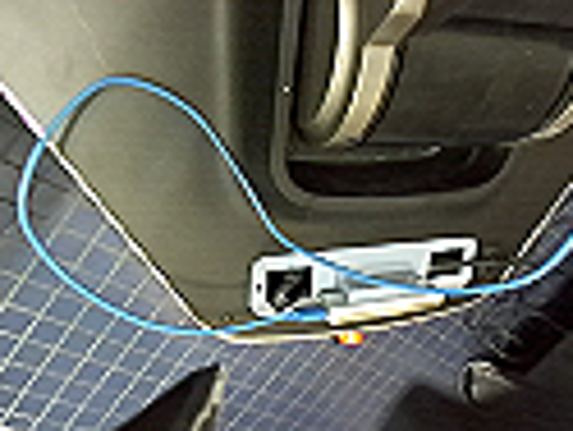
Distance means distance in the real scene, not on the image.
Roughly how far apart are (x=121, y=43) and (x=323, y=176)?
17.7 cm

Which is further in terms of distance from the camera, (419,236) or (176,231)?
(419,236)

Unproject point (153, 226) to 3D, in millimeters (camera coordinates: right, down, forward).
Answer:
(-97, 8, 299)

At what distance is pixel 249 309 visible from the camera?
350 mm

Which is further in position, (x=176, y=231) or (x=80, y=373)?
(x=80, y=373)

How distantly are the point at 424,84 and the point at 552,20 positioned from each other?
0.234 ft

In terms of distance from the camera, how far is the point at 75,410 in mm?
750

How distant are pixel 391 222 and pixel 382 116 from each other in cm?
14.5

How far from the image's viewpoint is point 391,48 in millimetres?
214

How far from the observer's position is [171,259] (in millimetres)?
313

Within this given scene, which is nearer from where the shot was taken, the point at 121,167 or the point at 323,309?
the point at 121,167

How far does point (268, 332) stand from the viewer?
366 mm

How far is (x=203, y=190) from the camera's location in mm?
302

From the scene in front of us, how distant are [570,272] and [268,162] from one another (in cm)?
108.9

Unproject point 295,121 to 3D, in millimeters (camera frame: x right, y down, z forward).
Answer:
(6, -65, 287)

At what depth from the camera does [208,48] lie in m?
0.28

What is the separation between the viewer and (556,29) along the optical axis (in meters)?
0.25
